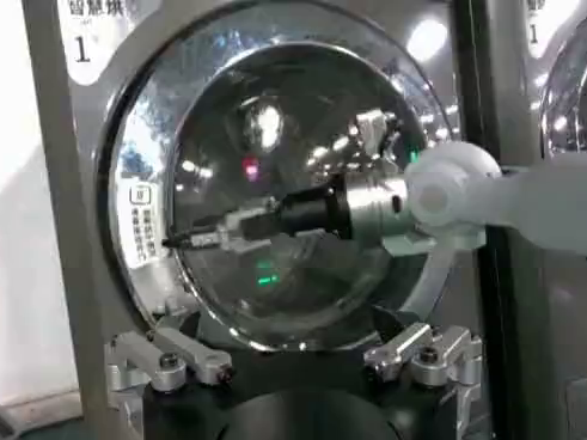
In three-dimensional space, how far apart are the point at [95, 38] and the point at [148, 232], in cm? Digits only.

25.4

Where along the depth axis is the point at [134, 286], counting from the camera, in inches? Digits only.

20.0

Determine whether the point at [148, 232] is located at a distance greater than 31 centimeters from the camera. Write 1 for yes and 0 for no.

1

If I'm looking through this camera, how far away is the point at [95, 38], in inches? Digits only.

19.1

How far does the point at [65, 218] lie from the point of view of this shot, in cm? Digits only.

48.9

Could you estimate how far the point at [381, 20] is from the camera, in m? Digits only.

0.655

